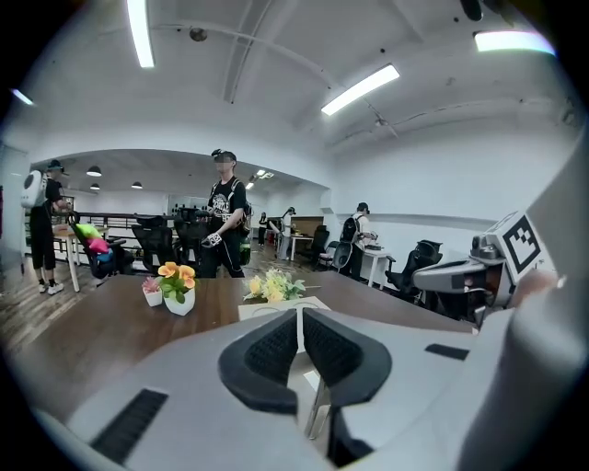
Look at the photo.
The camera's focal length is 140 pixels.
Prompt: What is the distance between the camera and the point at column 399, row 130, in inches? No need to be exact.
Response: 71in from the camera.

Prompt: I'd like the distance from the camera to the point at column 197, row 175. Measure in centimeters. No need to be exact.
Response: Maybe 350cm.

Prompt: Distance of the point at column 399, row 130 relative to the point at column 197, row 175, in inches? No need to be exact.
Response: My estimate is 205in.

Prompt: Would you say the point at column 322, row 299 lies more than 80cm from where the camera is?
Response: No

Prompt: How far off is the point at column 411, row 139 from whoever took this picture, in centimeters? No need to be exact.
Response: I'd say 173cm.

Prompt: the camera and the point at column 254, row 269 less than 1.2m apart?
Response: No

